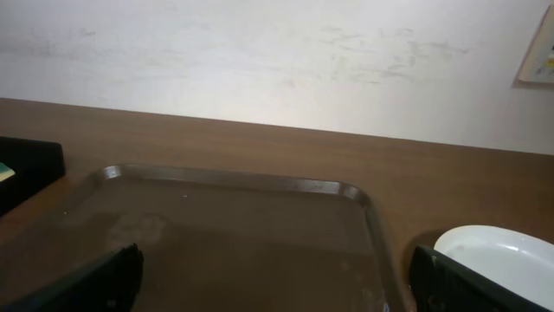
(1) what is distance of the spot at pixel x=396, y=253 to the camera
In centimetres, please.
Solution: 32.2
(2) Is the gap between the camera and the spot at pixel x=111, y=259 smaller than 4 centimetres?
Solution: Nope.
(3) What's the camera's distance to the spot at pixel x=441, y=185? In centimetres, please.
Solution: 44.8
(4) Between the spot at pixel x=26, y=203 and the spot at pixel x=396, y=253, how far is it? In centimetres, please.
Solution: 48.0
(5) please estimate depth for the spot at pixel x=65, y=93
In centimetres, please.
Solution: 68.8
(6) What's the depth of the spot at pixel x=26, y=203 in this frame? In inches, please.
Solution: 14.7
